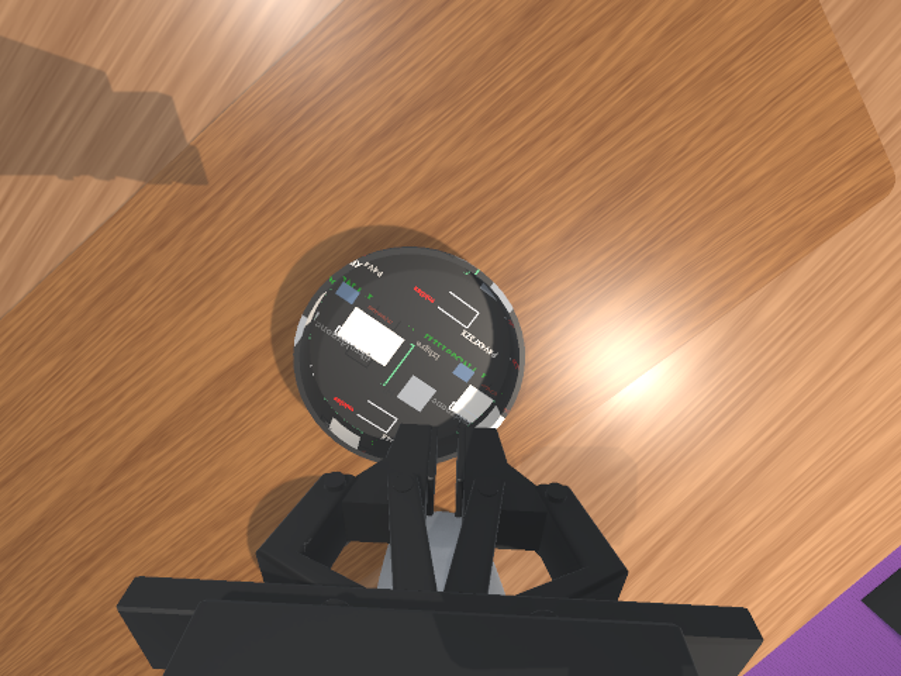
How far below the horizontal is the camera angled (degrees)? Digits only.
73
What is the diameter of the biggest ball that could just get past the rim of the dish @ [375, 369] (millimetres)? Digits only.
126
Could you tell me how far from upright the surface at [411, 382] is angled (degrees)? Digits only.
90
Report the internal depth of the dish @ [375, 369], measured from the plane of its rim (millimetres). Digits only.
21
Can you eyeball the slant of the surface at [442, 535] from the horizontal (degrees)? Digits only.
84
